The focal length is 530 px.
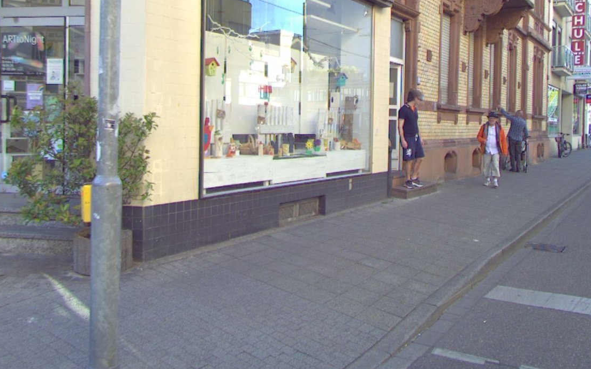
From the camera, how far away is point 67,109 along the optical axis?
13.7ft

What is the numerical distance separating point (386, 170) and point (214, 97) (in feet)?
12.9

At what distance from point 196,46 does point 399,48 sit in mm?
5385

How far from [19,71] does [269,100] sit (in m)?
3.27

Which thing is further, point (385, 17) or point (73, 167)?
point (385, 17)

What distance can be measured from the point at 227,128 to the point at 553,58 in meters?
21.9

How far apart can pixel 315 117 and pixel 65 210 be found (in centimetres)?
441

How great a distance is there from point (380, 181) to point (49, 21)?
5647 millimetres

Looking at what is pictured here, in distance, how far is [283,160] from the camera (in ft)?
22.4

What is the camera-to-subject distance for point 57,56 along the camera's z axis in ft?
20.4

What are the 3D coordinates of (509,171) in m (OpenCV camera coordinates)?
(5.99, -0.36, 15.26)

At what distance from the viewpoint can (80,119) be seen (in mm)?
4406

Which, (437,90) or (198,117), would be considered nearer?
(198,117)

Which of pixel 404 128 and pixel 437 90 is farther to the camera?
pixel 437 90

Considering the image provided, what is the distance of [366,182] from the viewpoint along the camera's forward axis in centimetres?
873

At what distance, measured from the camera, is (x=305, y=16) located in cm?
767

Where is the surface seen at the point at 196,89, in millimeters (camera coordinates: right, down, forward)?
(-1211, -1122, 6382)

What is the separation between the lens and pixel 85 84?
4833 millimetres

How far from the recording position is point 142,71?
4806 mm

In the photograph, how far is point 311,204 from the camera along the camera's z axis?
7604mm

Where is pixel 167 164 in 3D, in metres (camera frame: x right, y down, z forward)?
(-1.25, -0.18, 5.14)

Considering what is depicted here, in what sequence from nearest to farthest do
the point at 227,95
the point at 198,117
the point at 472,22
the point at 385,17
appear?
the point at 198,117 → the point at 227,95 → the point at 385,17 → the point at 472,22

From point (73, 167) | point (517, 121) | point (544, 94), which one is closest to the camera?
point (73, 167)
